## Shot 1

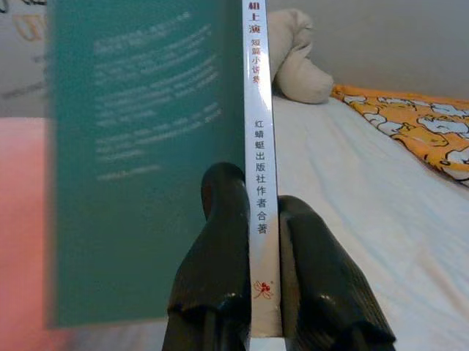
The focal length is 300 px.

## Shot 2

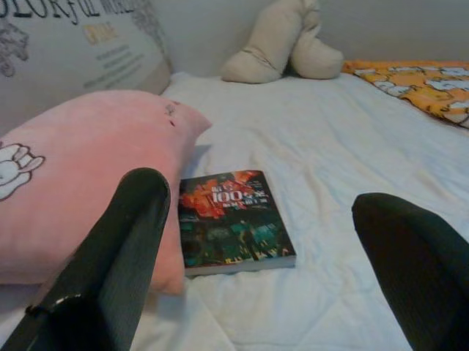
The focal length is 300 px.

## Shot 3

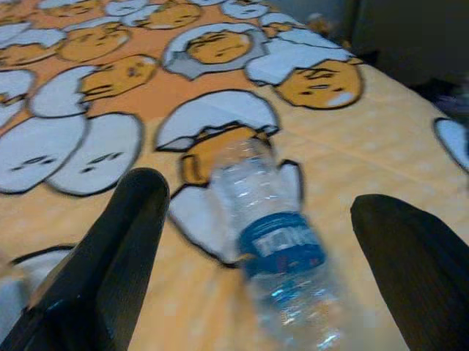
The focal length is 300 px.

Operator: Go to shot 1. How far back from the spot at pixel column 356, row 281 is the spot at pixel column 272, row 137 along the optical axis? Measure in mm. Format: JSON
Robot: {"estimate_mm": 29}
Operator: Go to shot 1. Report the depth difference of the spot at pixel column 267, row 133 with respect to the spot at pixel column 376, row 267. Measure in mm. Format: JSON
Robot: {"estimate_mm": -305}
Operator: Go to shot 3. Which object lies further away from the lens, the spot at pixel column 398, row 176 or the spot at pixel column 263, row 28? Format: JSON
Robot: {"estimate": "spot at pixel column 263, row 28"}
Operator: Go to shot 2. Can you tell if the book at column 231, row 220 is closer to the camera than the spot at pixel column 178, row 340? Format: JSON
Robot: {"estimate": false}
